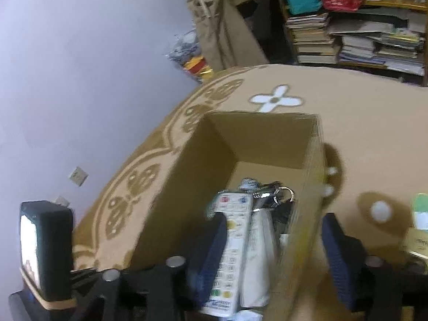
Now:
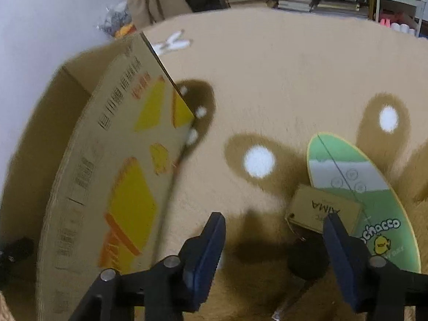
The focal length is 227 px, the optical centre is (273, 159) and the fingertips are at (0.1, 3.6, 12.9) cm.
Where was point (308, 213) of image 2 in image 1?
[414, 246]
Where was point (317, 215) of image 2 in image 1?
[419, 247]
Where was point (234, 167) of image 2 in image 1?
[365, 215]
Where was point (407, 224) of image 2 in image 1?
out of view
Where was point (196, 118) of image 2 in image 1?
[329, 176]
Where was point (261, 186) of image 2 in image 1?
[383, 228]
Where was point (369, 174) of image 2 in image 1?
out of view
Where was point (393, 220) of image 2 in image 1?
out of view
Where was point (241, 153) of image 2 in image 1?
[369, 205]
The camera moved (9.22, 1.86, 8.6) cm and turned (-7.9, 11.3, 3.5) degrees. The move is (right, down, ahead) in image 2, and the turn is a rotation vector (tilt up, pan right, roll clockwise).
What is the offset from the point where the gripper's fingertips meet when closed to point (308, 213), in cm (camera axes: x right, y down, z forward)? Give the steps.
Same point in image 1: (414, 246)
Lens distortion: too large to triangulate
Depth by eye ~ 15.2 cm
Right of the camera = (x - centre x) * depth / focal length = (308 - 273) * 15.2 / 227 = 2.3 cm
Down from the camera = (y - centre y) * depth / focal length = (213 - 159) * 15.2 / 227 = 3.6 cm
Offset = (right, down, depth) - fingertips = (2.3, 3.6, 15.2) - (0.1, 3.6, 12.9) = (2.2, 0.0, 2.3) cm
Would closing now pinch that exact spot? no
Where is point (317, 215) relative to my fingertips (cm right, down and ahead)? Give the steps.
Same point in image 1: (419, 247)
Lens distortion: too large to triangulate
Depth by eye ~ 15.0 cm
Right of the camera = (x - centre x) * depth / focal length = (317 - 273) * 15.0 / 227 = 2.9 cm
Down from the camera = (y - centre y) * depth / focal length = (215 - 159) * 15.0 / 227 = 3.7 cm
Offset = (right, down, depth) - fingertips = (2.9, 3.7, 15.0) - (0.1, 3.6, 12.9) = (2.8, 0.1, 2.1) cm
Would closing now pinch that exact spot? no
